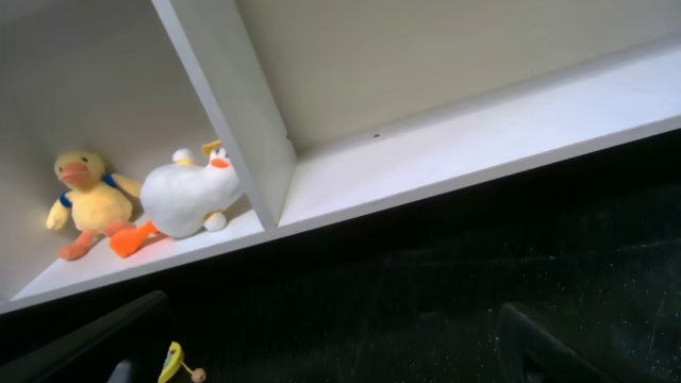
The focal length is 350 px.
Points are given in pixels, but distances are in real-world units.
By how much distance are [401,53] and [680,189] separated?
29.2cm

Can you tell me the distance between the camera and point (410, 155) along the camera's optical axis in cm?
34.8

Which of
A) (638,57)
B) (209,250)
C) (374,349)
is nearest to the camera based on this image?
(374,349)

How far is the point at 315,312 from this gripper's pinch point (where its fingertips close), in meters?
0.233

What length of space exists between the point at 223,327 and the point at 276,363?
8.2cm

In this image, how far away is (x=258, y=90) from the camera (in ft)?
1.187

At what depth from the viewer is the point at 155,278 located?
45.2 centimetres

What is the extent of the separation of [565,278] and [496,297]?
5.3 centimetres

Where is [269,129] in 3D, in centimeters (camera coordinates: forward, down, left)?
(36.6, -6.9, 7.5)

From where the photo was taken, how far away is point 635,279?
243mm

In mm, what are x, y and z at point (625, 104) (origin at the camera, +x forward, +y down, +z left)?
(294, -77, -243)

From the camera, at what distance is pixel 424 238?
349 mm

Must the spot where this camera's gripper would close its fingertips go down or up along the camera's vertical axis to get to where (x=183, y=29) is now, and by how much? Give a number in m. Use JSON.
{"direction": "up", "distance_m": 0.144}

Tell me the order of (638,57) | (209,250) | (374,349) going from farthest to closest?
(638,57)
(209,250)
(374,349)

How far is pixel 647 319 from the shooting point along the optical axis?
8.66 inches

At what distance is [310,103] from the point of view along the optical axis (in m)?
0.426

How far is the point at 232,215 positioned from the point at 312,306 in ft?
0.390

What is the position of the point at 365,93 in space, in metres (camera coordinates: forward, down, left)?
(0.423, -0.124, -0.030)

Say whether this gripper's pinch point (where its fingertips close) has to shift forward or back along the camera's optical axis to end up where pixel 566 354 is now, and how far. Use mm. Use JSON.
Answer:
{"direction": "back", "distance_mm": 27}

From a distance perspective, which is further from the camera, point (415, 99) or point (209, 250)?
point (415, 99)

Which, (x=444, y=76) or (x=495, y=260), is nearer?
(x=495, y=260)

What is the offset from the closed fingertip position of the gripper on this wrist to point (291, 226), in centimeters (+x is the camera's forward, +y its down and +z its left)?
(21.0, -0.2, 4.4)

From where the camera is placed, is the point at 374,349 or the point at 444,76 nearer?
the point at 374,349

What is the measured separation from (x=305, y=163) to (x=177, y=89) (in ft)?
0.592

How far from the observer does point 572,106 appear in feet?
1.052

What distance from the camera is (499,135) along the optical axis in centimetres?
32.0

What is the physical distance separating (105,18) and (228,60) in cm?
18.3
